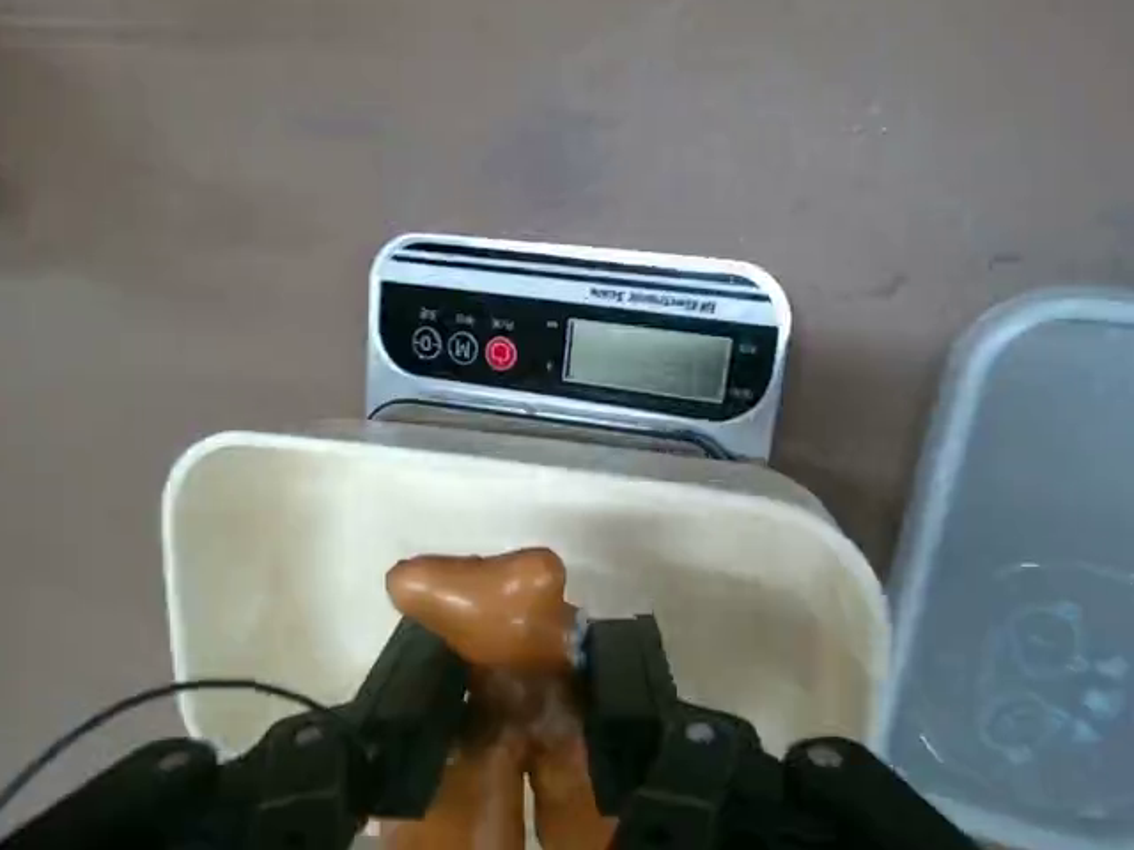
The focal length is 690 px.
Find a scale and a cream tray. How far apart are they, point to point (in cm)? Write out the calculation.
Scale: pixel (587, 346), depth ≈ 23.2 cm
Cream tray: pixel (238, 549), depth ≈ 22.0 cm
Gap across the image ≈ 13.1 cm
Depth gap = 23.2 - 22.0 = 1.2 cm
Straight-line distance = √(gap across the image² + depth gap²) = √(13.1² + 1.2²) = 13.2 cm
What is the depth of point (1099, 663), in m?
0.226
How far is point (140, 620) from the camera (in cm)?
33.9
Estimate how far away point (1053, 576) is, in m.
0.224
